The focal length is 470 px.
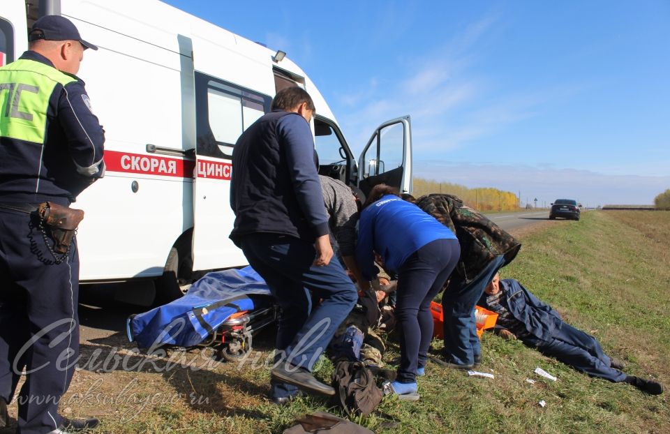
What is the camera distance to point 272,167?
2.53m

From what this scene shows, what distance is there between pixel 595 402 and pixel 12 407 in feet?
13.0

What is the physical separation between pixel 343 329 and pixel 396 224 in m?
1.10

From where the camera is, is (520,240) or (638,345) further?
(520,240)

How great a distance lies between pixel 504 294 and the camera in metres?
4.67

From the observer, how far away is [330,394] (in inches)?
95.4

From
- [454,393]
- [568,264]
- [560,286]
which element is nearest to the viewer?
[454,393]

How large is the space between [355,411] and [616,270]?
1243 centimetres

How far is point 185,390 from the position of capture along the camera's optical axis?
2.85 metres

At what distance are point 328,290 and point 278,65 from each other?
12.0 ft

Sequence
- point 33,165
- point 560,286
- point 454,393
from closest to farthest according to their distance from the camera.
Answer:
point 33,165, point 454,393, point 560,286

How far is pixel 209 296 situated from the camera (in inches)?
145

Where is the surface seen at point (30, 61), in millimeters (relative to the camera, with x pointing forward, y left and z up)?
(2076, 1357, 692)

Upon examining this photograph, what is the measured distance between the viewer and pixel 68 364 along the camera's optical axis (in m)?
2.15

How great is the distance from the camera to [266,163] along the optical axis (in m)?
2.53

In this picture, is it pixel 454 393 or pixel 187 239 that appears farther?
pixel 187 239

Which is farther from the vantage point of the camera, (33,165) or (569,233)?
(569,233)

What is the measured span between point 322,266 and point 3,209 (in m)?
1.47

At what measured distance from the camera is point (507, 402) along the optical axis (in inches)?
128

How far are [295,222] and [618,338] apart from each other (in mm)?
5158

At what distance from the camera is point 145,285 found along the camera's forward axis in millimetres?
4465

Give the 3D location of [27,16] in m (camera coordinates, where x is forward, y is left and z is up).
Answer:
(3.72, 2.46, 1.60)

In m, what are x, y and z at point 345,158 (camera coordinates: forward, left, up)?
(6.54, -0.15, 0.83)
